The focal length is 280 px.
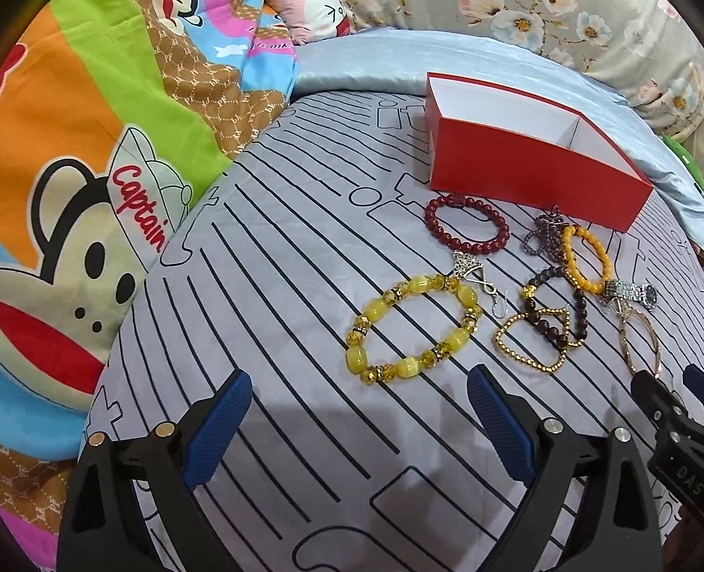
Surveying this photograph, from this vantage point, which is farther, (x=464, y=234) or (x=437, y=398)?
(x=464, y=234)

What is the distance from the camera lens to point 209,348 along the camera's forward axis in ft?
0.493

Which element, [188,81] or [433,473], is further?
[188,81]

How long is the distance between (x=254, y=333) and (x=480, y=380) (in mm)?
122

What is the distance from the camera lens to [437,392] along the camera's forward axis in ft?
0.434

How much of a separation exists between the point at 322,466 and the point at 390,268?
0.121m

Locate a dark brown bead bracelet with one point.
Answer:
(558, 307)

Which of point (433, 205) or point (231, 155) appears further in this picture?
point (231, 155)

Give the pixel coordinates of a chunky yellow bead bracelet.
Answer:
(414, 328)

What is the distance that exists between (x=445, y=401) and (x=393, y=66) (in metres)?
0.501

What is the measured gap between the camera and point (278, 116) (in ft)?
1.180

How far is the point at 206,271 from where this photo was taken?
0.182 meters

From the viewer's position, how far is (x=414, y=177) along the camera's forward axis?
0.231 meters

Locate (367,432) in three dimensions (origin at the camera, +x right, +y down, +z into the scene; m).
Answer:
(0.007, 0.071, 0.123)

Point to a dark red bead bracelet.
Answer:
(467, 223)

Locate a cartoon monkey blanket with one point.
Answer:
(83,175)

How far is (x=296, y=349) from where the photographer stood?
150mm

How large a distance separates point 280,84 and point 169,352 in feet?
1.372

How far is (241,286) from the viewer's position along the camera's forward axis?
174 mm

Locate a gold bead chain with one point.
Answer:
[533, 337]

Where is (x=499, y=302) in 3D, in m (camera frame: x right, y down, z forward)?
(0.092, 0.010, 0.159)

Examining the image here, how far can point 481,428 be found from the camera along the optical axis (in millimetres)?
119
